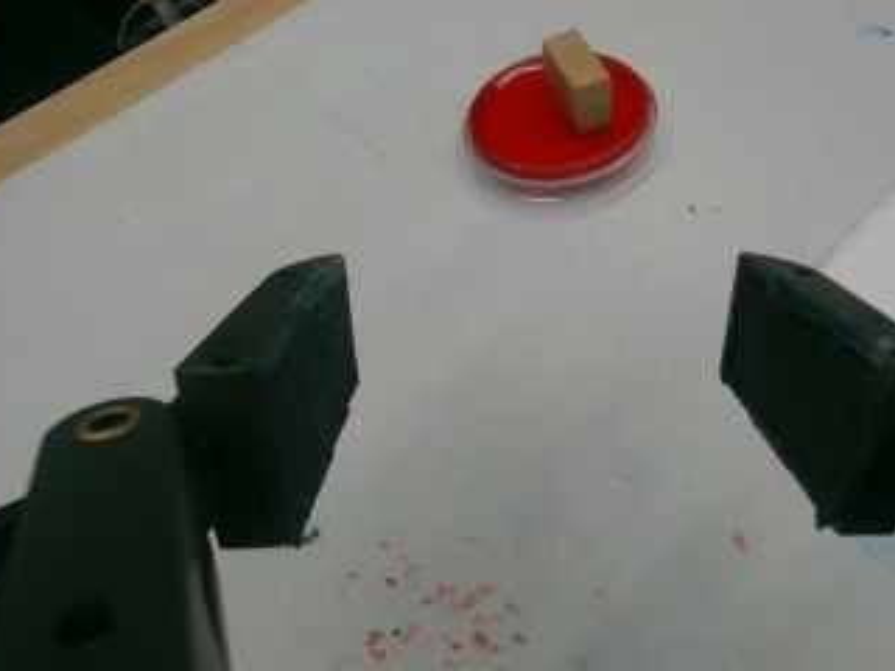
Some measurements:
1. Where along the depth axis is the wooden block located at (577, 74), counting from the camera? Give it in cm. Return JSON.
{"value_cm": 22.5}
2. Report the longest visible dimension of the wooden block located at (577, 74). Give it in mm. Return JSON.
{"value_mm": 40}
